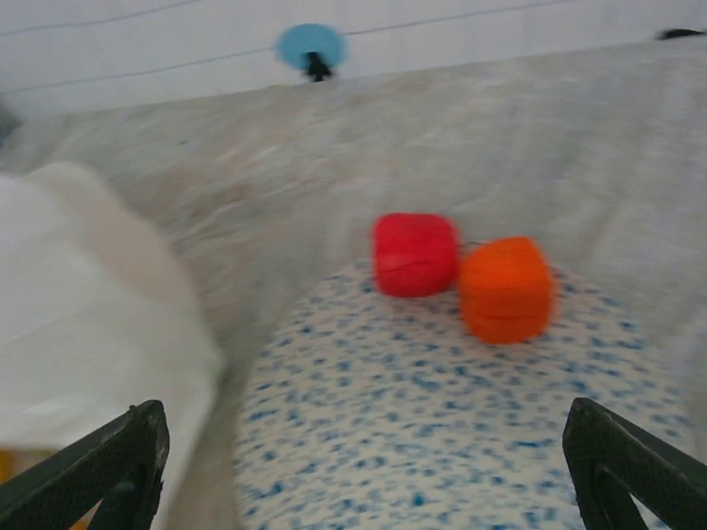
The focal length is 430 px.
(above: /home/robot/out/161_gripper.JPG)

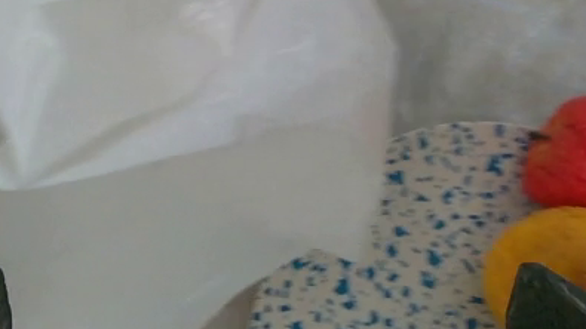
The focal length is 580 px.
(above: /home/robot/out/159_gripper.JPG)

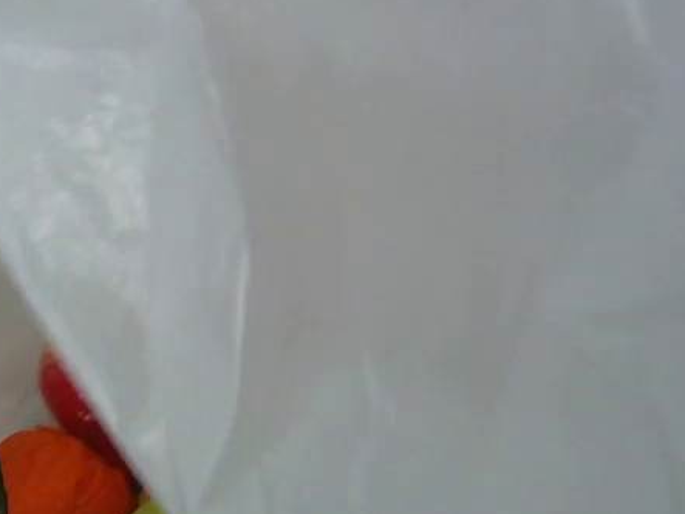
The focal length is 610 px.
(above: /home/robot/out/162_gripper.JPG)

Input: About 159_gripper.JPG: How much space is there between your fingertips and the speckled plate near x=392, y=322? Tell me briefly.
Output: About 18.0 cm from the speckled plate near x=392, y=322.
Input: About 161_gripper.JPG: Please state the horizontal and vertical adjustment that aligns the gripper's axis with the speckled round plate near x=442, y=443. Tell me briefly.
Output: Go 4.6 cm to the right and 12.9 cm down.
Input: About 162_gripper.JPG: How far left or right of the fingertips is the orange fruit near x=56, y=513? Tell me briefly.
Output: Best guess: 6.8 cm to the left.
